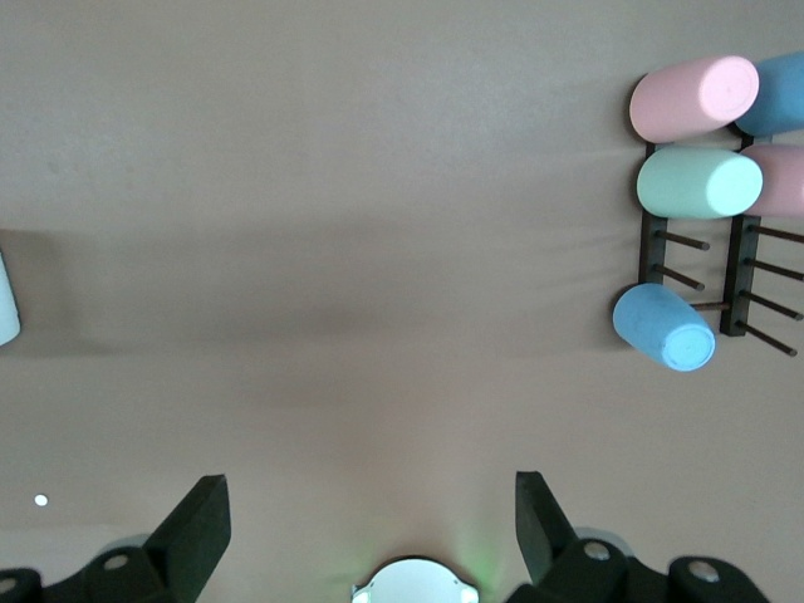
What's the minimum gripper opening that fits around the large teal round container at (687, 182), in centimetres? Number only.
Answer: 7.1
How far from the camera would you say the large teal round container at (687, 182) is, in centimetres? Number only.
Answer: 47.2
